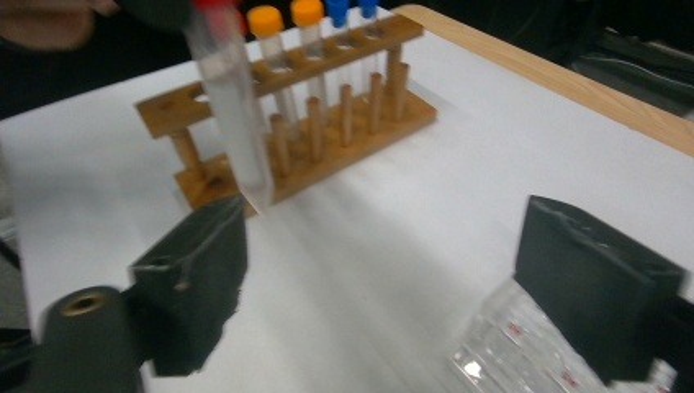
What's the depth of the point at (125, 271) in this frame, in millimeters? Approximately 251 mm.
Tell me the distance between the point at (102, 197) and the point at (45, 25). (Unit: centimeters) Roughly 17.4 cm.
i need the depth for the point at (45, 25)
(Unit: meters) Maybe 0.158 m.
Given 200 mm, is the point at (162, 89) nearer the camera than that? no
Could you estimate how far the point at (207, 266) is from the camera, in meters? Its depth is about 0.071 m.
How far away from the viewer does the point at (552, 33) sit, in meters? 1.388 m from the camera.
